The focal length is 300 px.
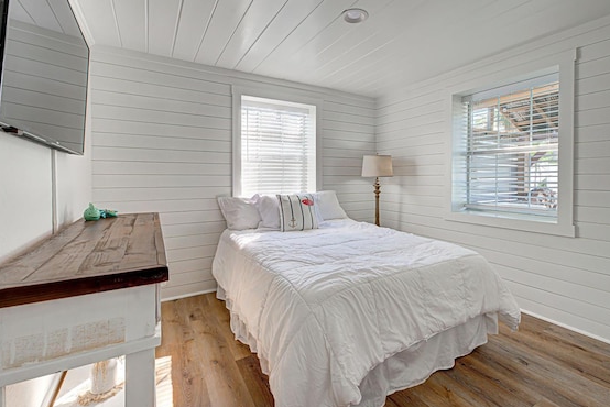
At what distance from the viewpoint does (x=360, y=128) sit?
4.06 m

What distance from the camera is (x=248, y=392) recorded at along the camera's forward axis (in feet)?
5.78

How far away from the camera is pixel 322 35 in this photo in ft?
7.72

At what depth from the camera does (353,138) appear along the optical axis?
4013 millimetres

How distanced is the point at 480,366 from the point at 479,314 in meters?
0.36

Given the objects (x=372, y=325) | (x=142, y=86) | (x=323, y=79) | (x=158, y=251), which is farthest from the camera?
(x=323, y=79)

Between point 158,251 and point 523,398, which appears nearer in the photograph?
point 158,251

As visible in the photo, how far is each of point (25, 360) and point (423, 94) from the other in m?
3.73

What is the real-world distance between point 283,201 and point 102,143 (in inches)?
65.7

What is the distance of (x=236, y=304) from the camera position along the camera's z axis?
87.8 inches

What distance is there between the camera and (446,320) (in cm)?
170

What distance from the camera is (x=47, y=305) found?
783 millimetres

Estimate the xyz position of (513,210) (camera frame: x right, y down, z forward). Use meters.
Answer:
(2.02, 0.07, 2.80)

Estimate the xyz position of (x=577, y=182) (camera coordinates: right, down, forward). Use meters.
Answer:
(2.12, -0.17, 2.20)

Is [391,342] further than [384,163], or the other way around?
[384,163]

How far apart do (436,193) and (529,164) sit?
935 mm

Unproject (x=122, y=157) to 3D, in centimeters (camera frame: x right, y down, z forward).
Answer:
(-164, -42, 282)

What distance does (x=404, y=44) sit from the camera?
2.48 m

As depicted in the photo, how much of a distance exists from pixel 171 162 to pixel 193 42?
1.11m

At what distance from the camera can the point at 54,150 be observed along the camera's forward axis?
158 cm

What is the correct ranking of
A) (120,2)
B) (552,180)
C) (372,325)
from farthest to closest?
(552,180) > (120,2) > (372,325)

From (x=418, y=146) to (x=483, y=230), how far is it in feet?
3.96

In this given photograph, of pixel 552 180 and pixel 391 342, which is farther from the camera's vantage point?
pixel 552 180
